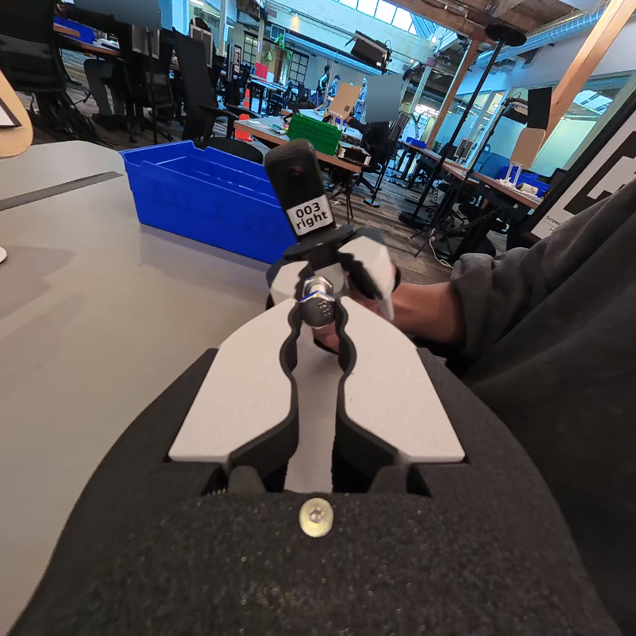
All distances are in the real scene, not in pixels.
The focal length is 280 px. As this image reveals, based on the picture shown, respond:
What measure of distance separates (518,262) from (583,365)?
183 millimetres

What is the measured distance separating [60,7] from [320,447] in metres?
3.993

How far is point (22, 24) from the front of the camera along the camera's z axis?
74.73 inches

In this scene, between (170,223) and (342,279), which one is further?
(170,223)

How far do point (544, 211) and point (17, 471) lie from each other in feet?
2.999

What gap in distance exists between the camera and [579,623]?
4.0cm

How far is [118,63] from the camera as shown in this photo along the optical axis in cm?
270.6

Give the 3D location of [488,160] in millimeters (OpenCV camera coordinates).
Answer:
(1669, -1547, 2760)

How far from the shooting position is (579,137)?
4.150 meters

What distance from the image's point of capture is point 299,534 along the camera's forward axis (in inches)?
1.83

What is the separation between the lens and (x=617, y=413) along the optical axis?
0.755 ft

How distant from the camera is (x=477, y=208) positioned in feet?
10.172

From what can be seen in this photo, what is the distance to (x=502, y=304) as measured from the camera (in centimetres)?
39.7

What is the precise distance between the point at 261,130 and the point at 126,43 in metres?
2.094

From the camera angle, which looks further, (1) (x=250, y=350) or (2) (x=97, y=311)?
(2) (x=97, y=311)

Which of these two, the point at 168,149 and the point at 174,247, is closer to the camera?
the point at 174,247

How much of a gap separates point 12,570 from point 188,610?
209mm

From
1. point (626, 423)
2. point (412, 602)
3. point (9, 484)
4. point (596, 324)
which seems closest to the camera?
point (412, 602)

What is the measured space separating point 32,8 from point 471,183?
3548mm

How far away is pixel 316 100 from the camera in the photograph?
4.898m

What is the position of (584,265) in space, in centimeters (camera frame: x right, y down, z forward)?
(30.3, -5.9, 31.7)

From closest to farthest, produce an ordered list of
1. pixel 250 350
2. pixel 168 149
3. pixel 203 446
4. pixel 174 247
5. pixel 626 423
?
pixel 203 446 → pixel 250 350 → pixel 626 423 → pixel 174 247 → pixel 168 149

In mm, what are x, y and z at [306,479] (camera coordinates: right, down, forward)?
(-10, 134, 230)
